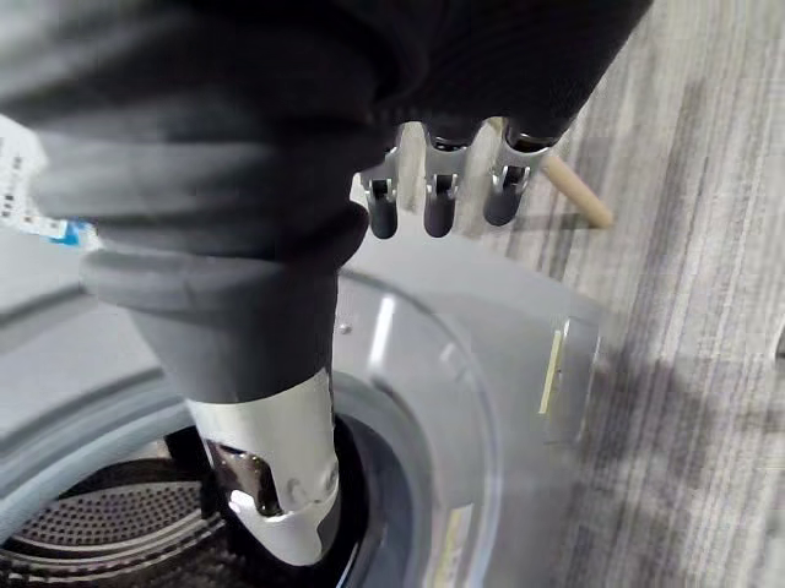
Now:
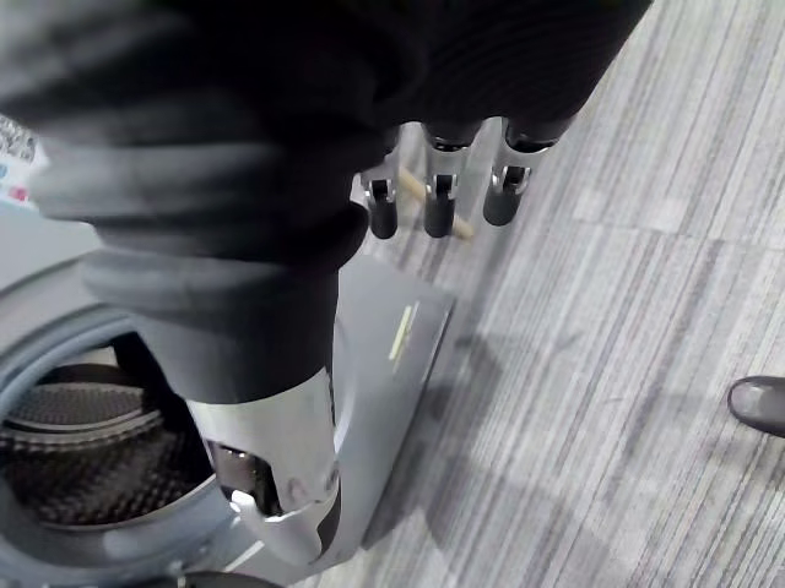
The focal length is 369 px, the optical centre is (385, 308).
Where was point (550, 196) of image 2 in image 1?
[734, 144]
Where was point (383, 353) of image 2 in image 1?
[531, 407]
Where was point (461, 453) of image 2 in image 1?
[668, 547]
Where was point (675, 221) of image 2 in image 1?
out of view
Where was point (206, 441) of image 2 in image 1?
on the gripper
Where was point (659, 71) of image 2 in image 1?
out of view
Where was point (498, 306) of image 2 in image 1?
[684, 314]
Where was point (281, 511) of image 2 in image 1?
on the gripper
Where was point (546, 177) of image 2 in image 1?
[719, 120]
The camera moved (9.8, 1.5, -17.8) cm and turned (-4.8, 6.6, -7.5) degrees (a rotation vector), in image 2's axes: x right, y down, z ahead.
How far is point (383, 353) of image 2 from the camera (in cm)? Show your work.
Same point in image 1: (531, 407)
Lens distortion: small
Corrected for the turn = (531, 407) rotated by (4.8, -6.6, 7.5) degrees = (470, 386)
Parallax in x = 470 − 383 = 87 px
Pixels from centre = 470 − 385 = 85 px
Depth = (focal length × move right − pixels from centre × move ahead) ÷ parallax = (369 × 9.8 − 85 × (-17.8)) ÷ 87 = (3616.2 − (-1513)) ÷ 87 = 5129.2 ÷ 87 = 59.0 cm
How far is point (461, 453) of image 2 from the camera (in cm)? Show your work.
Same point in image 1: (668, 547)
Lens distortion: small
Corrected for the turn = (668, 547) rotated by (4.8, -6.6, 7.5) degrees = (567, 519)
Parallax in x = 567 − 461 = 106 px
Pixels from centre = 567 − 385 = 182 px
Depth = (focal length × move right − pixels from centre × move ahead) ÷ parallax = (369 × 9.8 − 182 × (-17.8)) ÷ 106 = (3616.2 − (-3239.6)) ÷ 106 = 6855.8 ÷ 106 = 64.7 cm
